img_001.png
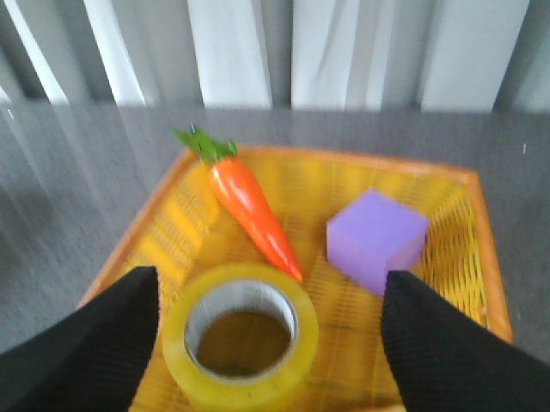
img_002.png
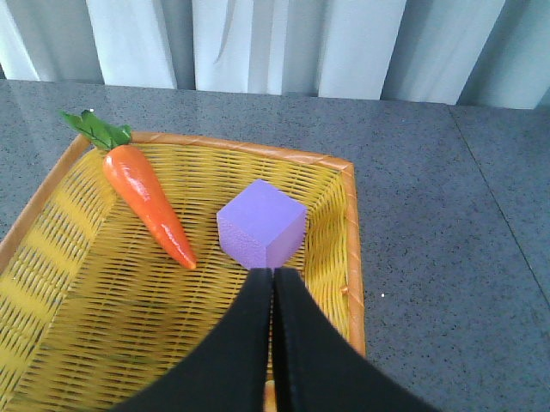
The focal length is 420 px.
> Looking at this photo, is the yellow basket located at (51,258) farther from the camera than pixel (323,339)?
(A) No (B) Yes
B
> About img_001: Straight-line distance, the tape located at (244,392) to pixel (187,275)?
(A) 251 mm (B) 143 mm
B
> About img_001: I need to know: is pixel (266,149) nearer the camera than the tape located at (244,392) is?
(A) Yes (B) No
B
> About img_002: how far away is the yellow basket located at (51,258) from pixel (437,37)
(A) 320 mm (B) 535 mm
B
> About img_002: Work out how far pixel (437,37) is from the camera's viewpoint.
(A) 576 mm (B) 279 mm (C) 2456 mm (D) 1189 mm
A
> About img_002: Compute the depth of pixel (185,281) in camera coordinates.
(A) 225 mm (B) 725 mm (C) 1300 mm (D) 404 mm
D
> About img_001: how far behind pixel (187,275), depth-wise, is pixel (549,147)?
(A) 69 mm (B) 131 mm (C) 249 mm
B
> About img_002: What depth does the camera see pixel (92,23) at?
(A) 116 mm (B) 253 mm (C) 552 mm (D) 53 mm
C
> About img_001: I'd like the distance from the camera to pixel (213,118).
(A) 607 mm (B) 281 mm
A
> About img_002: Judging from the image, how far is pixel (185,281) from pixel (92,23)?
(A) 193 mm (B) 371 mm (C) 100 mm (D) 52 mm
B
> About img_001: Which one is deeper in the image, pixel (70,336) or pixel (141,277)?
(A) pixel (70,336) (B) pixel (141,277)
B
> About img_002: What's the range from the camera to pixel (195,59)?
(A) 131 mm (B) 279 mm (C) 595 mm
C
